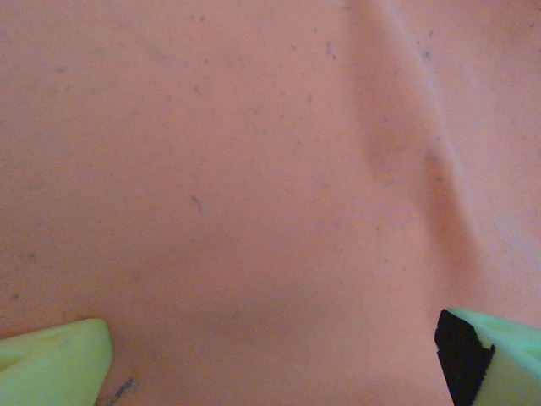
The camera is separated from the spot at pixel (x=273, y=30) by 13.0 cm.
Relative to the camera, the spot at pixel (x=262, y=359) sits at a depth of 11.7 cm.
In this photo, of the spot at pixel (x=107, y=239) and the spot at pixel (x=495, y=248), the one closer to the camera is the spot at pixel (x=107, y=239).
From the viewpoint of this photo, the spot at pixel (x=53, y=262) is 9.2 cm away.
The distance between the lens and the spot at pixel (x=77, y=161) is 9.6 cm.
